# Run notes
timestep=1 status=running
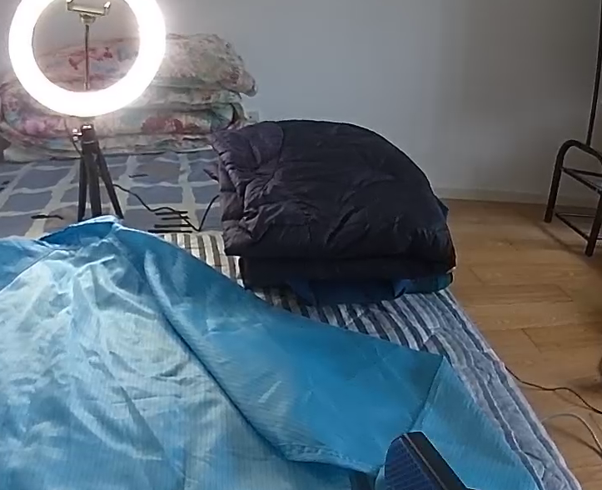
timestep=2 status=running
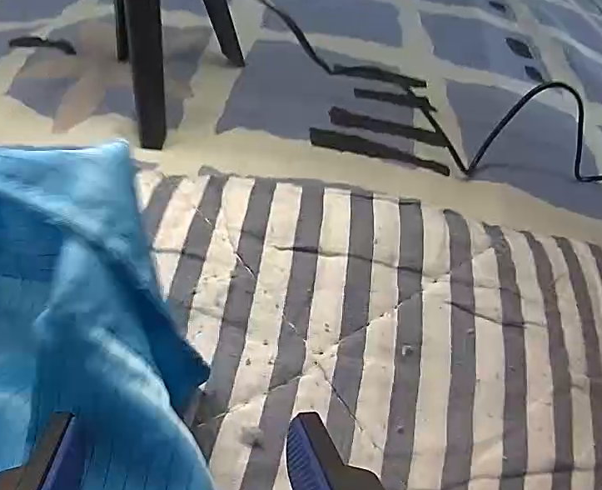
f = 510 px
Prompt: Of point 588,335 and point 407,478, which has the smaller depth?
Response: It's point 407,478.

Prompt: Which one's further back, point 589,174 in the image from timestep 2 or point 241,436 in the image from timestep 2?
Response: Point 589,174 in the image from timestep 2 is deeper.

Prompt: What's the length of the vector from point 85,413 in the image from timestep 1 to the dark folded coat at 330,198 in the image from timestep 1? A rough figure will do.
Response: The distance is about 42 centimetres.

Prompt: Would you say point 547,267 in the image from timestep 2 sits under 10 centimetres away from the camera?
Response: no

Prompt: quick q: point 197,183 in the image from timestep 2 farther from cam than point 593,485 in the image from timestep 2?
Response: yes

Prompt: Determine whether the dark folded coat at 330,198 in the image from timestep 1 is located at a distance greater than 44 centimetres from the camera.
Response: yes

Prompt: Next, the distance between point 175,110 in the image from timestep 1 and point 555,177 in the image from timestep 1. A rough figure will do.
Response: They're about 169 centimetres apart.

